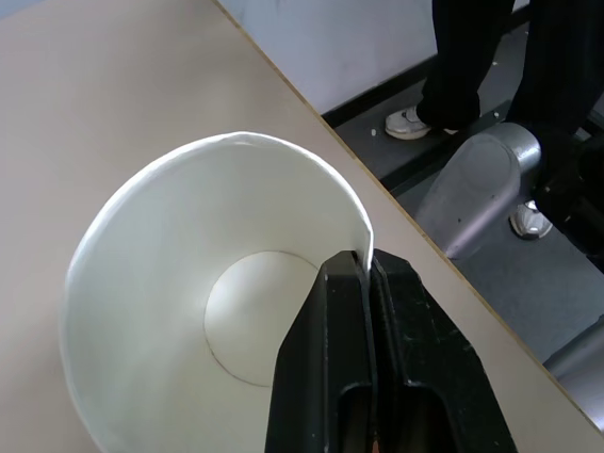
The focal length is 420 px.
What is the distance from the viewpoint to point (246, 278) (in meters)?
0.147

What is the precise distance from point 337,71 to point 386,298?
3.429ft

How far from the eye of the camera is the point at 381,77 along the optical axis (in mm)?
1138

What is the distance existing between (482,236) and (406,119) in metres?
0.750

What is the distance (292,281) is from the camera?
144 millimetres

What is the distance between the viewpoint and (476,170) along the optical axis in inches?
17.31

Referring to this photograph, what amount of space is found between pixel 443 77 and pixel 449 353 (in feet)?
3.402

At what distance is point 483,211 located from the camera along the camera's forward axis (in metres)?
0.448

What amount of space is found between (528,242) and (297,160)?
1086 millimetres

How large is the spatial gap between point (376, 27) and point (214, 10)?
2.184ft

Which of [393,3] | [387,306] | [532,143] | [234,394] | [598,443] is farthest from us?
[393,3]

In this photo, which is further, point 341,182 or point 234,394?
point 234,394

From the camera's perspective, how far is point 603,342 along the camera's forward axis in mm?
404

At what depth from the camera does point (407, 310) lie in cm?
6.8

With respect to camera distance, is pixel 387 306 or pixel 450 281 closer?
pixel 387 306

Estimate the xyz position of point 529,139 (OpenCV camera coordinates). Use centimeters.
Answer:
(22.5, -8.7, 40.8)

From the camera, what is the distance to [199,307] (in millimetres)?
143

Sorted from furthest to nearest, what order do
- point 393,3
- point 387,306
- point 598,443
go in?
point 393,3
point 598,443
point 387,306

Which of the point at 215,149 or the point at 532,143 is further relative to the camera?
the point at 532,143

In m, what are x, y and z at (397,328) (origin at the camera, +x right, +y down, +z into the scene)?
(0.015, 0.016, 0.065)

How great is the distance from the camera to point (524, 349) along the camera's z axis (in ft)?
0.813

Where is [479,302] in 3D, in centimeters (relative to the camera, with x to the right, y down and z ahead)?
(11.3, 4.8, 26.3)

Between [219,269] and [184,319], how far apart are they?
0.80 inches
